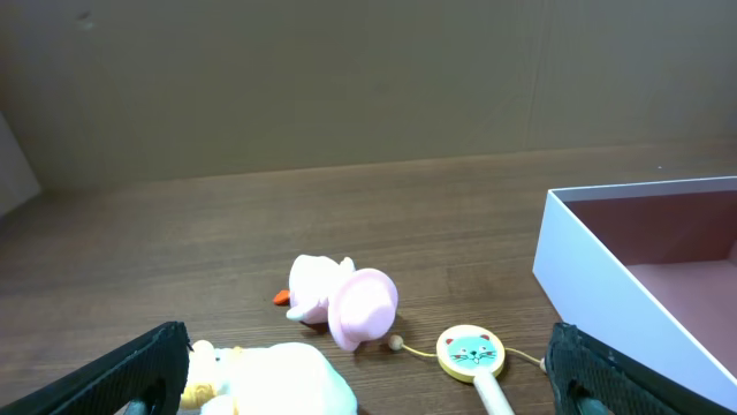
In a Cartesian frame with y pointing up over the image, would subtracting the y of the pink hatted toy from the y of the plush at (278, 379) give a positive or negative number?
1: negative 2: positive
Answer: 1: negative
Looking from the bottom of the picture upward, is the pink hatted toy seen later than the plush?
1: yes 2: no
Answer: 1: yes
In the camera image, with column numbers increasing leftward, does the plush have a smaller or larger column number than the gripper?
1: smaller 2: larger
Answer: 2: larger
